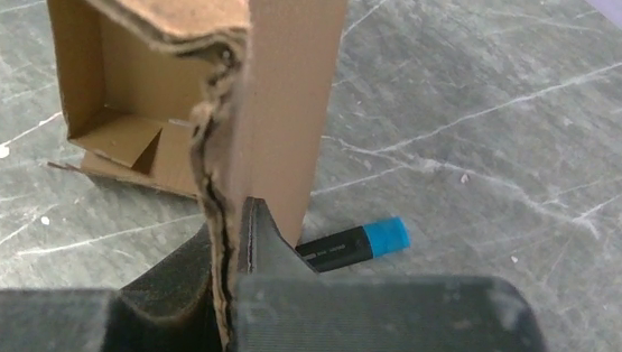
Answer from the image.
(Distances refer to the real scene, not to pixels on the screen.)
the spot at (150, 91) / the spot at (514, 121) distance - 33.3 cm
the spot at (498, 258) observed depth - 42.0 cm
line length the spot at (455, 83) to the spot at (498, 258) - 16.8 cm
the spot at (150, 91) observed depth - 39.9 cm
true distance the spot at (150, 66) to the spot at (186, 286) - 34.1 cm
